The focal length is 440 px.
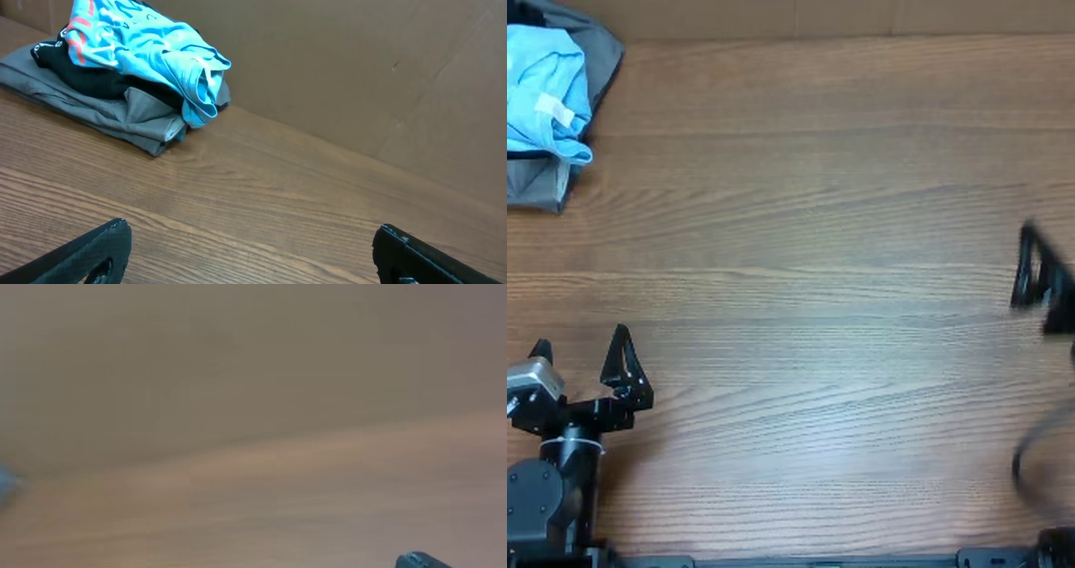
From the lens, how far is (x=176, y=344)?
1.864 ft

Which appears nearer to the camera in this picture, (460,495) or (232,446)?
(460,495)

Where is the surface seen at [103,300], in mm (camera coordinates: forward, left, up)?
(534, 191, 160)

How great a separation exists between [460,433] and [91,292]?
49.3 centimetres

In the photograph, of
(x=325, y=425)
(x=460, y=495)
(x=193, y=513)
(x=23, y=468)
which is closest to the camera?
(x=460, y=495)

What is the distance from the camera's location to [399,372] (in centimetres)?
59.2

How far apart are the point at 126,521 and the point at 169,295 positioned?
11.84 inches

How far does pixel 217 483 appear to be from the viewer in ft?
1.970

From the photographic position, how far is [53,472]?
69.7 cm

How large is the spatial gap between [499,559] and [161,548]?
343mm

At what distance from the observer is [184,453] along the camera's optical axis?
67.2 centimetres

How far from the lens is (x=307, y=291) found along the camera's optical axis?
1.749 ft

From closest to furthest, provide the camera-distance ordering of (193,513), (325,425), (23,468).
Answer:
(193,513), (325,425), (23,468)

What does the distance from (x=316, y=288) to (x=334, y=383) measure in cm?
13.1

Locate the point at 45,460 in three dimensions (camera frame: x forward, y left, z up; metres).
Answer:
(0.682, 0.342, -0.057)

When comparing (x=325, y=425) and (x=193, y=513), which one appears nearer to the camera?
(x=193, y=513)

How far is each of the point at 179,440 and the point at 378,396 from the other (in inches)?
11.23

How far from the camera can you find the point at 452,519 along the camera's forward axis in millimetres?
482

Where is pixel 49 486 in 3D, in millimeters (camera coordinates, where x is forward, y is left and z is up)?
(676, 331, -99)

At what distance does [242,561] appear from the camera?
0.487 metres

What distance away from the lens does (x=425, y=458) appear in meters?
0.560

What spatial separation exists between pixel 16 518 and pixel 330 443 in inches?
18.64

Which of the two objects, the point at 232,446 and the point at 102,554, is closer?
the point at 102,554
